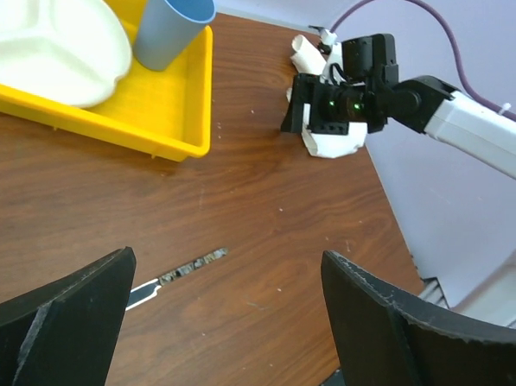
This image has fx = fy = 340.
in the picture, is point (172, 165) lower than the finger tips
no
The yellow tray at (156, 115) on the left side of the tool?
yes
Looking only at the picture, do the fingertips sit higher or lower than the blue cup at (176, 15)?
lower
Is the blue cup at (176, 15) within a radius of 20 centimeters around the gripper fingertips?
no
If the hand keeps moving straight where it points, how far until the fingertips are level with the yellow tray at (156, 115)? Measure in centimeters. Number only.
35.2
